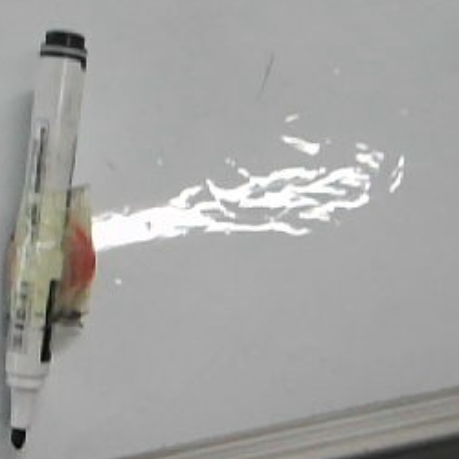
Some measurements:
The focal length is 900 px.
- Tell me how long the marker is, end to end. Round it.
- 5 inches
